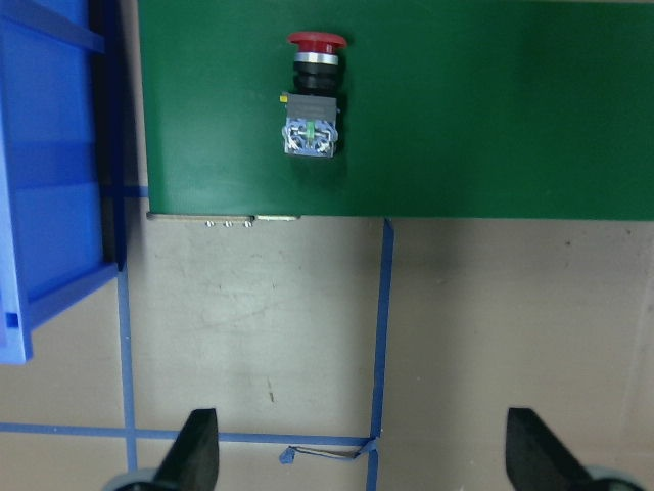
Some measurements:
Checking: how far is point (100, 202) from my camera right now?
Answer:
16.3 in
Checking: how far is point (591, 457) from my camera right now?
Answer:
18.3 in
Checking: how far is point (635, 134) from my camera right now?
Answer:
13.1 in
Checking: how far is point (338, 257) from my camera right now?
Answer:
16.8 in
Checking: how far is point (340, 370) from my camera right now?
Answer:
17.7 in
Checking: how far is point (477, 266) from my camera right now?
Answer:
16.8 in
